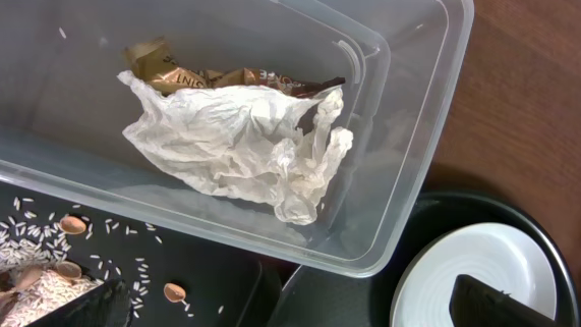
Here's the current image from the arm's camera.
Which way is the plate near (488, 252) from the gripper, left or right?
Right.

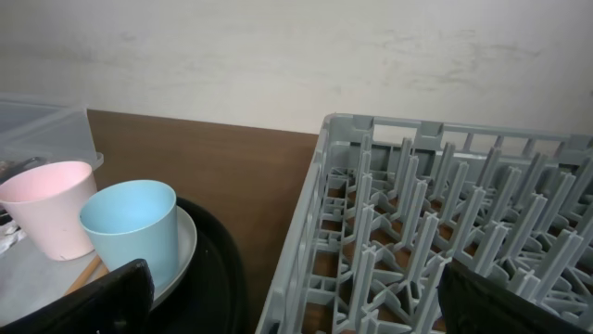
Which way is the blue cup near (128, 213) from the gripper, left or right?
Left.

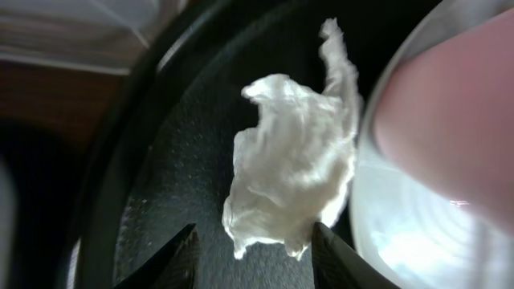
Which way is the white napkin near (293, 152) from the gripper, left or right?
Right.

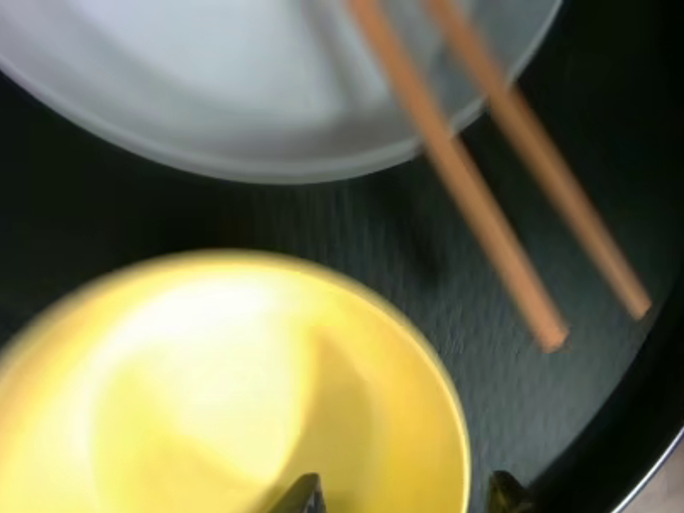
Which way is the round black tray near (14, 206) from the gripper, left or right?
Left.

